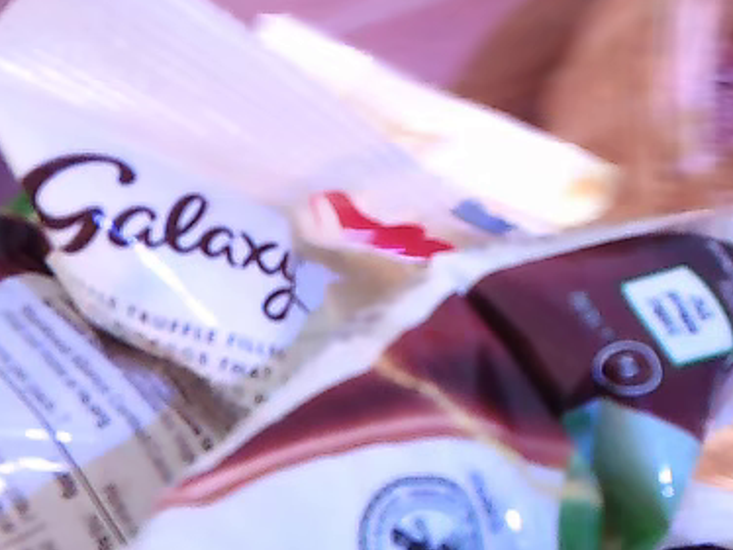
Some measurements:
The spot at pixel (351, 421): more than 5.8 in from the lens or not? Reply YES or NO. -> NO
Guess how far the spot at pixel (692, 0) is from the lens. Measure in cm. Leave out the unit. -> 26.5
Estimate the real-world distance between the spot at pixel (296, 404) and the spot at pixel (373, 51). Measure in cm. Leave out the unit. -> 29.8
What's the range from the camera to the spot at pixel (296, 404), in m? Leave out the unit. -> 0.086
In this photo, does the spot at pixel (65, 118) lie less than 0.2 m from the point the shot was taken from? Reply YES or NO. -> YES
